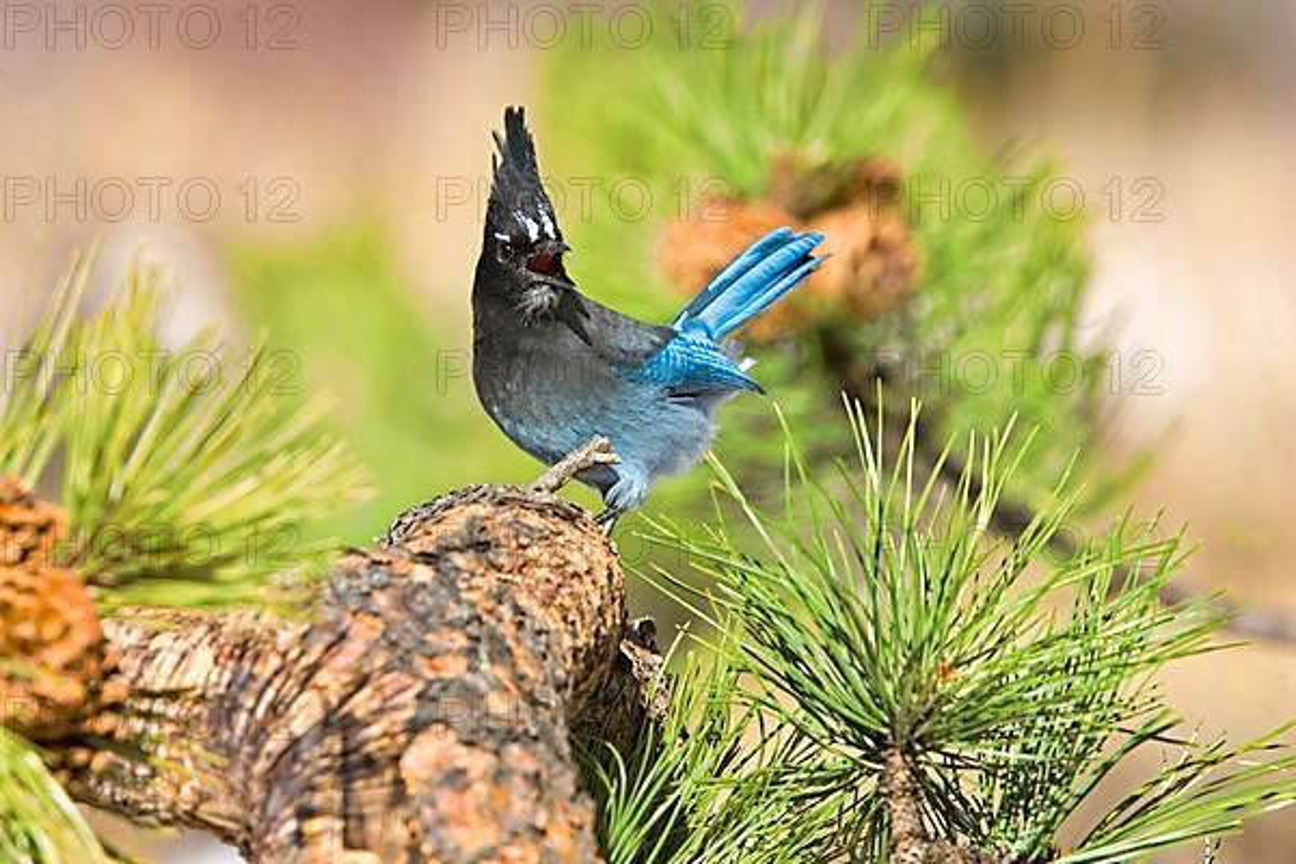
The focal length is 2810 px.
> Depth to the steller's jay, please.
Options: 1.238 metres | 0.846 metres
1.238 metres
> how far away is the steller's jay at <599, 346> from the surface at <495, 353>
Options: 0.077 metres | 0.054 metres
0.054 metres
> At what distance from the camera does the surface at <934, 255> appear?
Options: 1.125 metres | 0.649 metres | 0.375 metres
1.125 metres
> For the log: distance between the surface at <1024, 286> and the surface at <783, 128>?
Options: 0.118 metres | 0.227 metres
0.118 metres
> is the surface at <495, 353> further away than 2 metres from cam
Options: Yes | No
No
